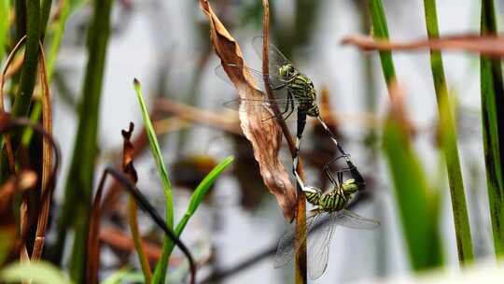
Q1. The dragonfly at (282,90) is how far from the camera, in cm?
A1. about 51.0cm

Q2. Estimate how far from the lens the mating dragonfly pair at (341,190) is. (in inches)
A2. about 19.9in

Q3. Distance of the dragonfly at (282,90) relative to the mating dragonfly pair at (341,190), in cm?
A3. about 4.8cm

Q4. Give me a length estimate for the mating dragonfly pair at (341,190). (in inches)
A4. about 4.0in

